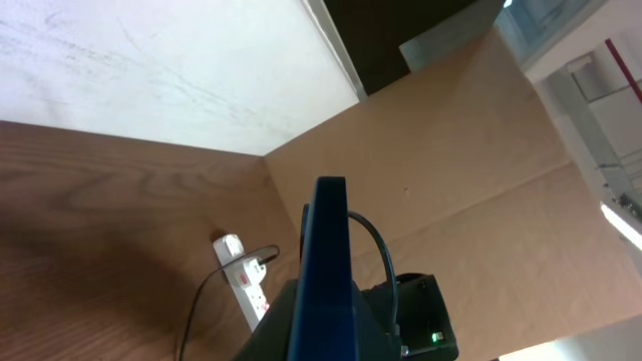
please estimate depth for point (137, 145)
Give it in cm. Roughly is fine.
Answer:
It's roughly 55 centimeters from the lens.
how far away is point (624, 46) from the camera in this shot
Give it in cm. Roughly is fine.
Answer:
Depth: 250 centimeters.
Is point (228, 122) more distant from the camera than 30 centimeters? Write 1 for yes and 0 for no.
Answer:
1
